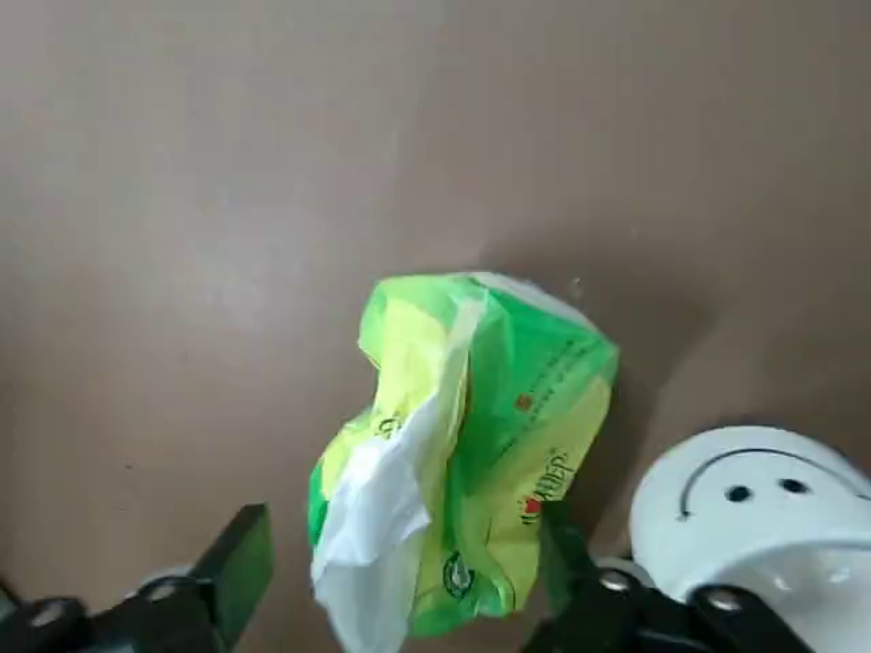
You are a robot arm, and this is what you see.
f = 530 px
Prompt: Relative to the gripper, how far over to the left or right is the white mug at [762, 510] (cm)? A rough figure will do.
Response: For the white mug at [762, 510]: 10 centimeters right.

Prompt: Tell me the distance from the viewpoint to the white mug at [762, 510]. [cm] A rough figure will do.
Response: Close to 14 centimeters.

